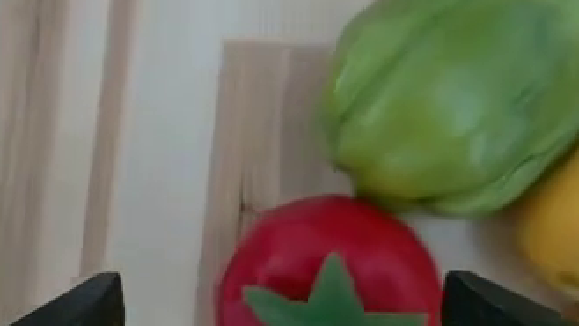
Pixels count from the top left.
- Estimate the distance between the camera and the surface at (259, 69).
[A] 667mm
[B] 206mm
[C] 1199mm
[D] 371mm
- B
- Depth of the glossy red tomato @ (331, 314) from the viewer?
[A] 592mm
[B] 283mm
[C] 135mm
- C
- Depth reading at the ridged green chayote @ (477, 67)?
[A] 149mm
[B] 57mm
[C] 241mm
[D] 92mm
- A
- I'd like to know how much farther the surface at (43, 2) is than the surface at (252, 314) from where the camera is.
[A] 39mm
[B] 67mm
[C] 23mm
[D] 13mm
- B
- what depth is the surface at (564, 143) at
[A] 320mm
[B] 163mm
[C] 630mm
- B
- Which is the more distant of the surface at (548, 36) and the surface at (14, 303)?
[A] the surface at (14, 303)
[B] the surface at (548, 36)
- A
